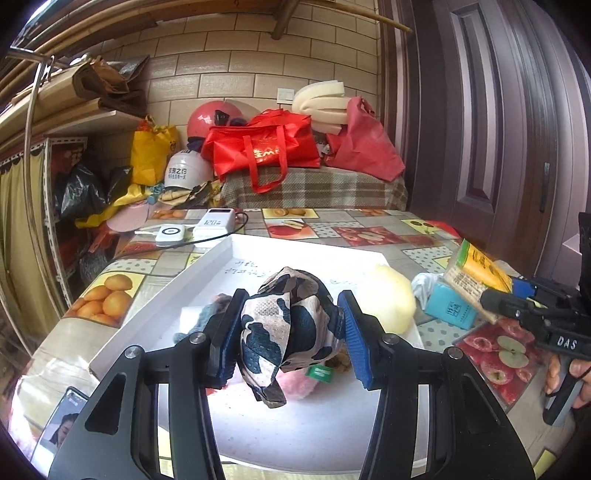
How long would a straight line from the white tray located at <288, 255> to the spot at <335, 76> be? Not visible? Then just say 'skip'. 112.3 cm
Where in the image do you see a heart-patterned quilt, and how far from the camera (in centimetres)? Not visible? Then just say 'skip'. skip
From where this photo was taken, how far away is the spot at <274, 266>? 35.5 cm
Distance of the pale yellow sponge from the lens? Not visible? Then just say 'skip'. 17.8 cm
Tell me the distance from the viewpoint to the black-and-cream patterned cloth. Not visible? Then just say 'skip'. 9.2 cm
